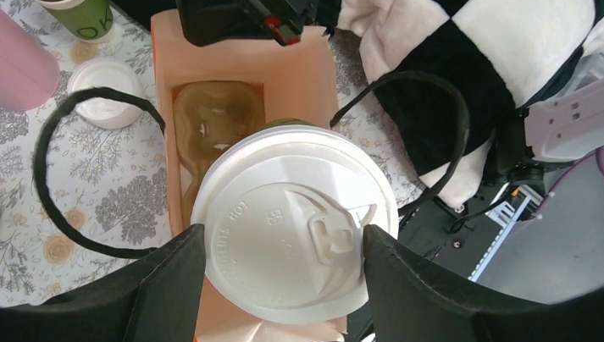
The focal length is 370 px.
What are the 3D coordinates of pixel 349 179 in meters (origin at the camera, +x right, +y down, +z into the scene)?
(0.018, 0.004, 0.143)

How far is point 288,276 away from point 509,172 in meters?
0.40

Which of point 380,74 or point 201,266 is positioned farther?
point 380,74

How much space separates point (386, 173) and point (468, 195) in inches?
4.68

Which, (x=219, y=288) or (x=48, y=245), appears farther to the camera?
(x=48, y=245)

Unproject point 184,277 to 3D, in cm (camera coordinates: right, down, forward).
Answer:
(-3.6, 3.3, 11.0)

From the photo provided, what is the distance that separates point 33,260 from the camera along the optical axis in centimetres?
47.0

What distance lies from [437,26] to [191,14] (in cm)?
32.5

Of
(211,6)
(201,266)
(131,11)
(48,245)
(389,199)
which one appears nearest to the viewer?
(201,266)

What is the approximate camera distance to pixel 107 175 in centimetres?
50.5

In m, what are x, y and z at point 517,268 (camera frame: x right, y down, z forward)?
(0.317, 0.144, 0.535)

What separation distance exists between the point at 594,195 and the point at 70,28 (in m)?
0.82

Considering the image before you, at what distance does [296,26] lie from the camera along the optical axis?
6.32 inches

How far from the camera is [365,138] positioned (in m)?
0.56

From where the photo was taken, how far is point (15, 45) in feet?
1.44

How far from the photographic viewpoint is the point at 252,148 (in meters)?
0.14

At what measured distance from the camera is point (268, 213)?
0.14 meters

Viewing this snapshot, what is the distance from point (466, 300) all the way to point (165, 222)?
486 mm

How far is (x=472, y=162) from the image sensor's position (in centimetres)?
49.7

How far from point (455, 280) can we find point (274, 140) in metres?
0.08

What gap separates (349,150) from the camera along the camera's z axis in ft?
0.48

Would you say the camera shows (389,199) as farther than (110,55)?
No

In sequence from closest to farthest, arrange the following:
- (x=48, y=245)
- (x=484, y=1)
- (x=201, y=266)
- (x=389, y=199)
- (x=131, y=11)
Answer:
(x=201, y=266)
(x=389, y=199)
(x=484, y=1)
(x=48, y=245)
(x=131, y=11)
